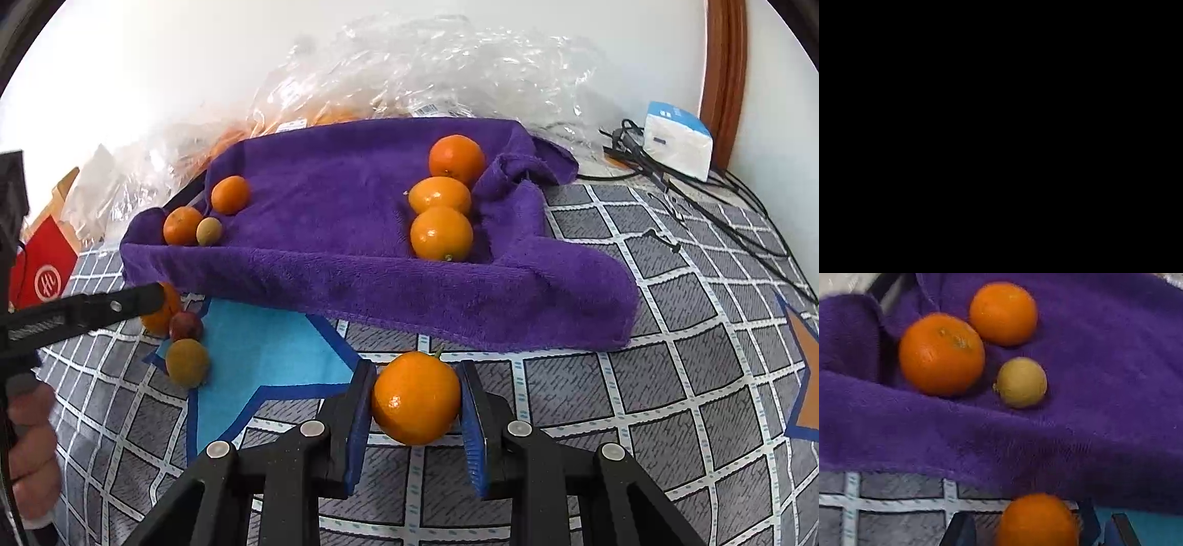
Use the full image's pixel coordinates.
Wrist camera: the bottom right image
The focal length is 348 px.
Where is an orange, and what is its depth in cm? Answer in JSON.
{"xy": [1037, 541], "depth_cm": 11.4}
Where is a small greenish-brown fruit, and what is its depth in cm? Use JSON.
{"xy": [1021, 383], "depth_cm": 16.1}
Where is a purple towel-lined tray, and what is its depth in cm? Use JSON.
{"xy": [1104, 403], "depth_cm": 19.7}
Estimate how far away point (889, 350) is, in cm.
15.3
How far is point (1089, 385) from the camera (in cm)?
20.1
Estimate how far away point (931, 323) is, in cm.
14.6
